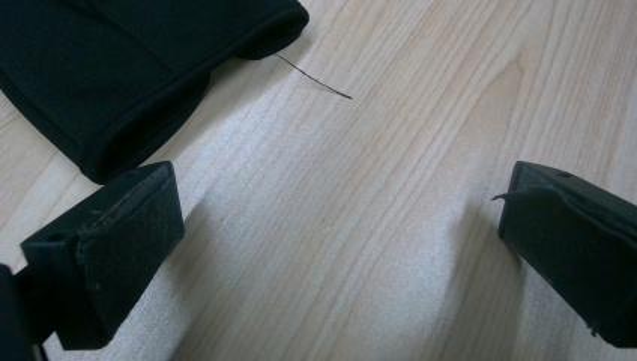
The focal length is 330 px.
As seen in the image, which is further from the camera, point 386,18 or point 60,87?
point 386,18

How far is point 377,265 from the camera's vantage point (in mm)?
92

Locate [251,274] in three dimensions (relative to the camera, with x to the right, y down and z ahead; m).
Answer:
(-0.019, 0.026, 0.091)

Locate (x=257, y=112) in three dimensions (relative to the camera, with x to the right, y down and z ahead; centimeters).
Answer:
(-2.1, -2.3, 11.1)

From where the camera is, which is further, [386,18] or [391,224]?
[386,18]

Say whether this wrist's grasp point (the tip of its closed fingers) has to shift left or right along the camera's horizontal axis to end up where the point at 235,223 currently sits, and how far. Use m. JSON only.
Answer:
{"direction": "left", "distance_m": 0.035}

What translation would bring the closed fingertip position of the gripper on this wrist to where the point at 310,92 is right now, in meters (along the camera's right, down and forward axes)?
(-0.013, -0.033, 0.003)

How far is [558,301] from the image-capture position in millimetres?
89

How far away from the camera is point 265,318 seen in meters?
0.09

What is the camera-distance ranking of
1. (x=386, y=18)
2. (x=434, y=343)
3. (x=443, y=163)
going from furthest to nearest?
1. (x=386, y=18)
2. (x=443, y=163)
3. (x=434, y=343)

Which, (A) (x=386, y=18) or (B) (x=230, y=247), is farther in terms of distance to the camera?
(A) (x=386, y=18)

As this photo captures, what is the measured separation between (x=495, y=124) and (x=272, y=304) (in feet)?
0.30

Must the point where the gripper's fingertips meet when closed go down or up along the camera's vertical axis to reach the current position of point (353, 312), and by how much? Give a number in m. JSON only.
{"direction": "down", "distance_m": 0.033}

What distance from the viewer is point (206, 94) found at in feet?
0.37

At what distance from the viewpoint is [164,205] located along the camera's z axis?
0.243 ft

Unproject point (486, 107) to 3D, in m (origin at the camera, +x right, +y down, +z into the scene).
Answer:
(0.058, -0.026, 0.113)

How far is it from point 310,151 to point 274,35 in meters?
0.05

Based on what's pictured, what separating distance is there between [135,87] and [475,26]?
0.13 m

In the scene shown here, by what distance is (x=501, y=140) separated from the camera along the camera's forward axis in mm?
108

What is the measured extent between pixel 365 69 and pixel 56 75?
100 millimetres

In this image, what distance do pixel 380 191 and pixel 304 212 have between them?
0.080ft

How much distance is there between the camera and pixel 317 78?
11.7 centimetres

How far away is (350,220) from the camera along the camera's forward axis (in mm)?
97

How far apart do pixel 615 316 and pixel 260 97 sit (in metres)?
0.11

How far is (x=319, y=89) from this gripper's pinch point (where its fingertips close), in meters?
0.04

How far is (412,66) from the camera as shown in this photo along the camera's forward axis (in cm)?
12.0

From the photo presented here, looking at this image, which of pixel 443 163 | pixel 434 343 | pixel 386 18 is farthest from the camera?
pixel 386 18
